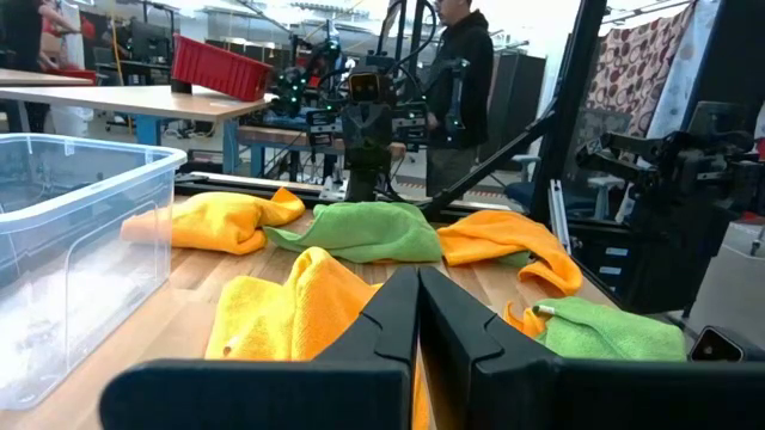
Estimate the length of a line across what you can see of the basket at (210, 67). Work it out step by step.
True size ≈ 19.0 cm
Opposite edges: (212, 88), (224, 50)
Apparent size = √((224 - 212)² + (88 - 50)²) = 40 px
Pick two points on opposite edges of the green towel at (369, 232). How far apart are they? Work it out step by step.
True size ≈ 25.7 cm
Opposite edges: (266, 234), (434, 231)
Apparent size = √((434 - 266)² + (234 - 231)²) = 168 px
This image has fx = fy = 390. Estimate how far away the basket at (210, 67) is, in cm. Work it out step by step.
Distance = focal length × true size / apparent size = 390 × 19.0 / 40 = 185.2 cm
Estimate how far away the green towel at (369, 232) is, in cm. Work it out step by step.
Distance = focal length × true size / apparent size = 390 × 25.7 / 168 = 59.7 cm
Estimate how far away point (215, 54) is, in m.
1.87
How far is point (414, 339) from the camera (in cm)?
6.6
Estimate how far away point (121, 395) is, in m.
0.03
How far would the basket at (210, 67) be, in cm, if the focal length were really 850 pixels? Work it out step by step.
Distance = focal length × true size / apparent size = 850 × 19.0 / 40 = 403.8 cm
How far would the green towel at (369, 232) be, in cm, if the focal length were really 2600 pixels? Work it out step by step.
Distance = focal length × true size / apparent size = 2600 × 25.7 / 168 = 397.7 cm
